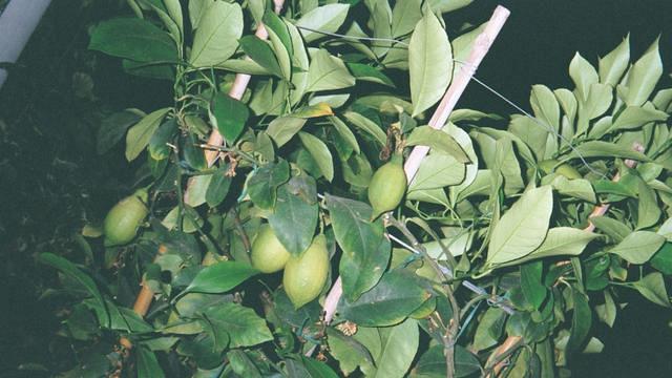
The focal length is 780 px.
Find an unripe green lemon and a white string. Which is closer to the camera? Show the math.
Unripe green lemon: pixel (307, 273), depth ≈ 83.1 cm
White string: pixel (530, 117), depth ≈ 97.9 cm
Comparison: 83.1 < 97.9
Closer: unripe green lemon
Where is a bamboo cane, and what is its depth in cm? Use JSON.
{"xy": [439, 119], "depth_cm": 86.4}
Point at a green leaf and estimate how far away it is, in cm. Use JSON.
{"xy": [428, 63], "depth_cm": 82.4}
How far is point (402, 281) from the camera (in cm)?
88.8
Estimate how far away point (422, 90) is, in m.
0.842
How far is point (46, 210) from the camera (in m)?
1.148
